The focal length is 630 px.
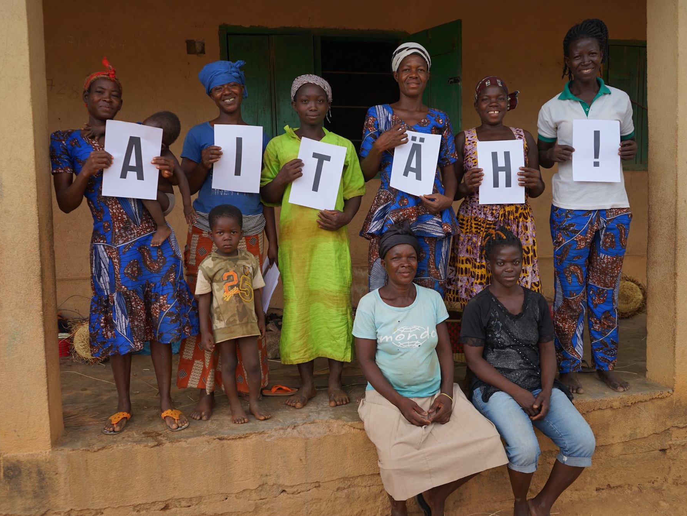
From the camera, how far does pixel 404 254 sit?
9.67 feet

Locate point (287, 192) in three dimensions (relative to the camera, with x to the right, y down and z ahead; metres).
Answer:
(-0.30, -0.35, 3.43)

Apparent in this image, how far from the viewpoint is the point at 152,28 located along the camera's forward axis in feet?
17.0

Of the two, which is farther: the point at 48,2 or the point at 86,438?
the point at 48,2

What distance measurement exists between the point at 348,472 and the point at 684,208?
2371 millimetres

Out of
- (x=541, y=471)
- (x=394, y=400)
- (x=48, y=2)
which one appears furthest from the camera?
(x=48, y=2)

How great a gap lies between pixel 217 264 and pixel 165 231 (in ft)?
1.04

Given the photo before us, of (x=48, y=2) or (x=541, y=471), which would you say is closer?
(x=541, y=471)

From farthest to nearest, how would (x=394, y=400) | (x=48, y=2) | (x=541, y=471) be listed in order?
(x=48, y=2), (x=541, y=471), (x=394, y=400)

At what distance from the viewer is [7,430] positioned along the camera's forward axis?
9.62 feet

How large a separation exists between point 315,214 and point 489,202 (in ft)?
3.09

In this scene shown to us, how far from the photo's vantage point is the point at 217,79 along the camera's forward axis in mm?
3256

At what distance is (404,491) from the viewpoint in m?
2.80

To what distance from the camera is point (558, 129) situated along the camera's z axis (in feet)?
11.7

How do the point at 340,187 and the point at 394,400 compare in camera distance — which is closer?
the point at 394,400

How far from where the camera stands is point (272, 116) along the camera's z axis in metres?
5.47

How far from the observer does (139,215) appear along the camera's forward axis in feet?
10.3

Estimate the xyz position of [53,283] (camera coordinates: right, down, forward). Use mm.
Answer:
(-1396, 121, 3052)

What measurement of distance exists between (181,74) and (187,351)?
2802 millimetres

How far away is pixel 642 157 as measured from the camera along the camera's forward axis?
6.27 metres

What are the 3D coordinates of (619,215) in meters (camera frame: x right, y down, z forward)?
(1.54, -0.24, 3.49)

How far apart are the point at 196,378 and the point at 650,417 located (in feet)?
8.49

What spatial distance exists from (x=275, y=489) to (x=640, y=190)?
490 cm
